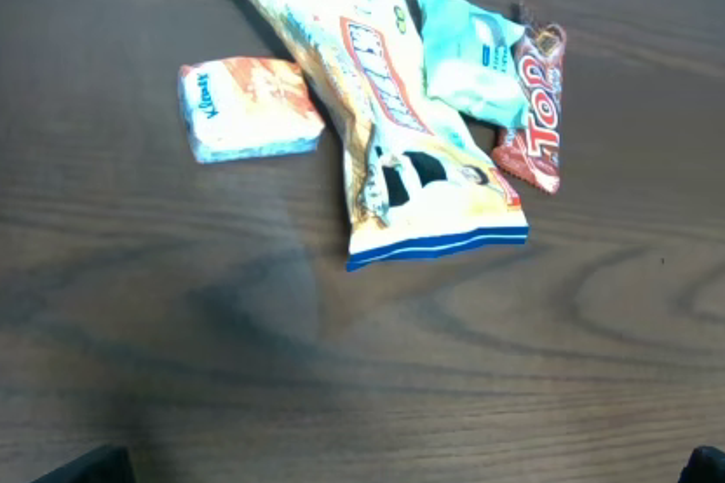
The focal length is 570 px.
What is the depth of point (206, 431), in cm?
25.6
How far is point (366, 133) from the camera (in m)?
0.297
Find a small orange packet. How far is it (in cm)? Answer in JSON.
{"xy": [248, 108], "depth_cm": 29.4}
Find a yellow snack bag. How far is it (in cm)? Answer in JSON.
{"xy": [391, 122], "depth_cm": 30.4}
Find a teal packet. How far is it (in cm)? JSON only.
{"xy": [464, 56], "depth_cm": 34.5}
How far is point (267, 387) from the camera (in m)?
0.273
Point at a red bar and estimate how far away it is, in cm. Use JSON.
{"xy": [541, 108], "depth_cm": 38.5}
